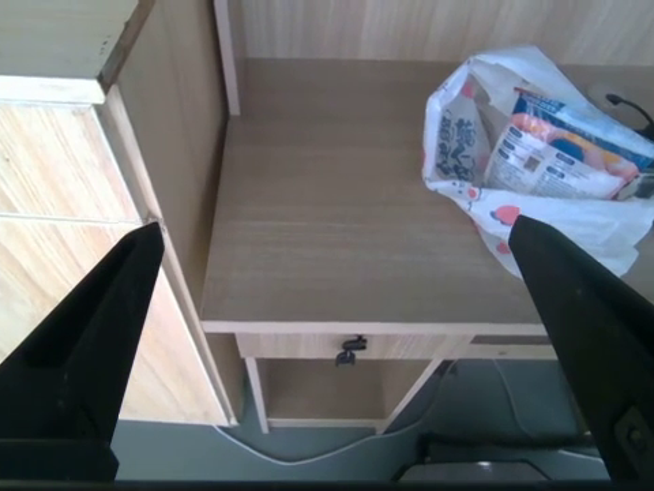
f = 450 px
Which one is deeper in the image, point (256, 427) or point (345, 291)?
point (256, 427)
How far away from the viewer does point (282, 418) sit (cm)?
100.4 centimetres
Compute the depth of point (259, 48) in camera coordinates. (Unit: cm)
73.1 centimetres
